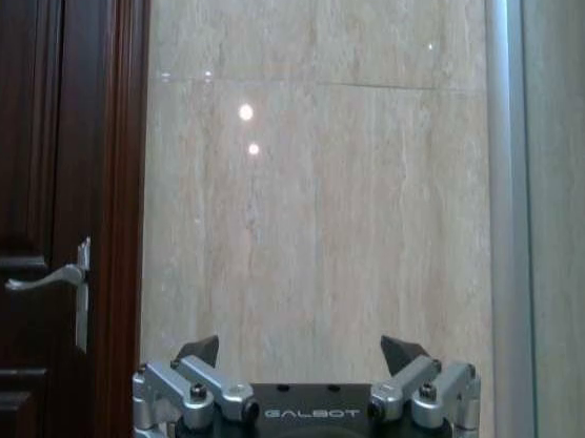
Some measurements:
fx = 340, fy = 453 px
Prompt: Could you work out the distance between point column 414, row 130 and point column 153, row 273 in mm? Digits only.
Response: 413

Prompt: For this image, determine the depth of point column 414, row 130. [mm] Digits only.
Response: 521

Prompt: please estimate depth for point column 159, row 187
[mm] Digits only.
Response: 487

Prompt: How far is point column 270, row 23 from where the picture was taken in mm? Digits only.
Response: 520

